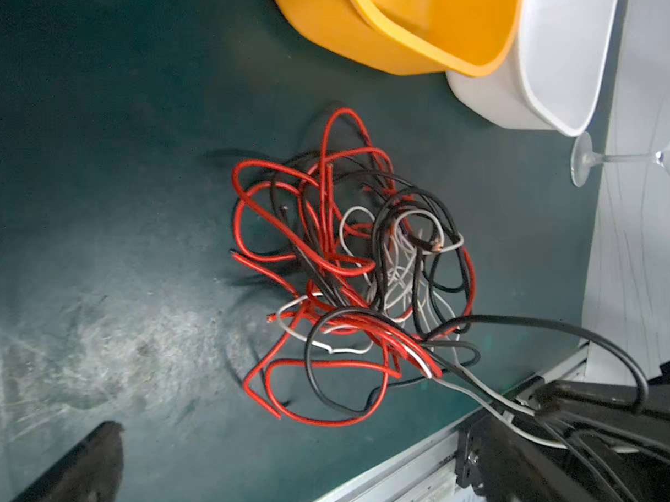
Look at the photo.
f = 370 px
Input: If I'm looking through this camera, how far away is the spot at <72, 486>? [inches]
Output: Somewhere near 2.9 in.
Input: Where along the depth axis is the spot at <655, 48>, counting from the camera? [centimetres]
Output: 58.0 cm or so.
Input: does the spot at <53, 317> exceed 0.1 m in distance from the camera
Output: Yes
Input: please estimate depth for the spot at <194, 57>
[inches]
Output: Close to 6.6 in.
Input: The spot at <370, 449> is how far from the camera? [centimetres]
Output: About 31.3 cm.
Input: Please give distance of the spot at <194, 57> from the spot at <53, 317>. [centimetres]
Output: 12.6 cm
